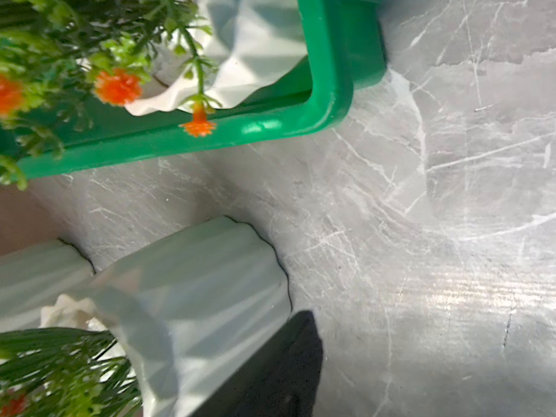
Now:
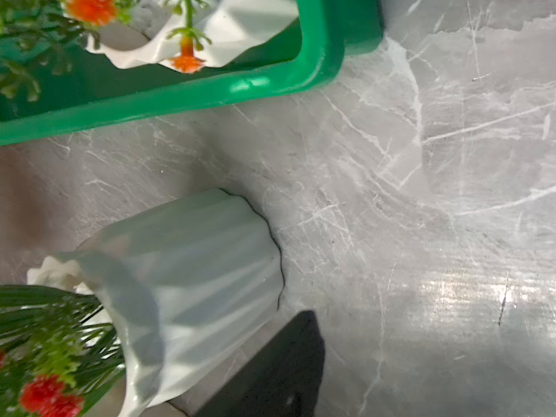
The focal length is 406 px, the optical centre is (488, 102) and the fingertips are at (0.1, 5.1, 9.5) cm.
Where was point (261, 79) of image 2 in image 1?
[273, 122]
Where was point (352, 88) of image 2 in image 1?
[357, 119]
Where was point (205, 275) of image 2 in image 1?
[215, 306]
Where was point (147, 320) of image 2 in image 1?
[162, 355]
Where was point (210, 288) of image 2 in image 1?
[221, 319]
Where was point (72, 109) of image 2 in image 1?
[82, 148]
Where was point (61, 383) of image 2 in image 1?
out of view
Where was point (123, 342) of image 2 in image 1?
[138, 376]
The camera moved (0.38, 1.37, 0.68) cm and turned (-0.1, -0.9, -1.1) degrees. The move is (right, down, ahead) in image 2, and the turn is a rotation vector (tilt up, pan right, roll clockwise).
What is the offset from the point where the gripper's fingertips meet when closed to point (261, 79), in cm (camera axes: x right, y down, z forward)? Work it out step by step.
Match in image 1: (273, 122)
Lens distortion: small, but non-square pixels can throw off triangulation
Depth ≈ 15.5 cm
Right of the camera = (x − centre x) × depth ÷ focal length = (261 − 488) × 15.5 ÷ 406 = -8.7 cm
Down from the camera = (y − centre y) × depth ÷ focal length = (79 − 102) × 15.5 ÷ 406 = -0.9 cm
Offset = (right, down, depth) − fingertips = (-8.7, -0.9, 15.5) − (0.1, 5.1, 9.5) = (-8.8, -6.0, 6.0) cm
Would closing now pinch that exact spot? no
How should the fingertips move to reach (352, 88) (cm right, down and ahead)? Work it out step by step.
Match in image 1: (357, 119)
Lens distortion: small, but non-square pixels can throw off triangulation
Depth ≈ 22.1 cm
Right of the camera = (x − centre x) × depth ÷ focal length = (352 − 488) × 22.1 ÷ 406 = -7.4 cm
Down from the camera = (y − centre y) × depth ÷ focal length = (88 − 102) × 22.1 ÷ 406 = -0.8 cm
Offset = (right, down, depth) − fingertips = (-7.4, -0.8, 22.1) − (0.1, 5.1, 9.5) = (-7.5, -5.9, 12.6) cm
Would closing now pinch that exact spot? no
